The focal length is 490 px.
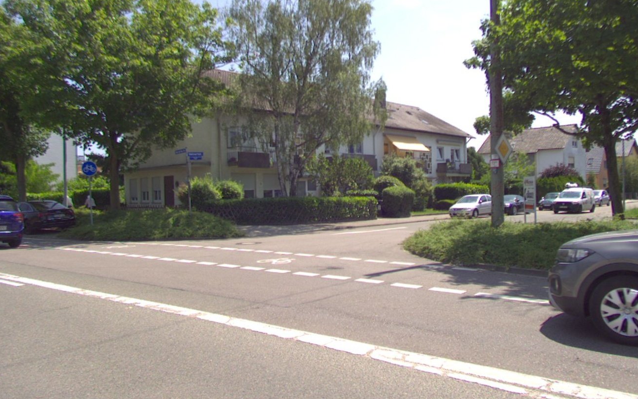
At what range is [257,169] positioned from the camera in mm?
29516

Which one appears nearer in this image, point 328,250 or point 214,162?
point 328,250

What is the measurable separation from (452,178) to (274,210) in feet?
92.9

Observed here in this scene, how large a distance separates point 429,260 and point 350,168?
16.6 metres

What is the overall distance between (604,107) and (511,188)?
26641 mm

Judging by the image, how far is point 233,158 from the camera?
29554 mm

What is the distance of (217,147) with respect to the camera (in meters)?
28.9

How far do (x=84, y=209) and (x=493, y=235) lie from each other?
26.2m

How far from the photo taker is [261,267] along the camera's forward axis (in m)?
10.3

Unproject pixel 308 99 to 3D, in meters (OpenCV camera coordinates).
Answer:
(-0.50, -4.78, 24.11)

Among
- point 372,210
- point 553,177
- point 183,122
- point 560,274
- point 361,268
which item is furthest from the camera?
point 553,177

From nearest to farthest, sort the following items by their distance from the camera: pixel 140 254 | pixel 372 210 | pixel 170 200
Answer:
pixel 140 254 → pixel 372 210 → pixel 170 200

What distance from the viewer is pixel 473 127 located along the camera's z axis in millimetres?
19413

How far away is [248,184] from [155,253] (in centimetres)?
1737

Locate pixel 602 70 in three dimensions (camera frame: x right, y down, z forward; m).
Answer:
(6.66, -2.94, 11.32)

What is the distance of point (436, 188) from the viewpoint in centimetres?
3726

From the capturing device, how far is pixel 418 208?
34334mm

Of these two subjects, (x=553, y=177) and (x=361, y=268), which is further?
(x=553, y=177)

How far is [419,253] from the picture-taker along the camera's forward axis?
12160 millimetres

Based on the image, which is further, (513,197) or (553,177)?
(553,177)

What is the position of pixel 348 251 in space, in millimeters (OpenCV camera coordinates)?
(837, 1384, 13529)

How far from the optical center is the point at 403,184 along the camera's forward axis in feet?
117

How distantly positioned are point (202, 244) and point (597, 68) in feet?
40.5
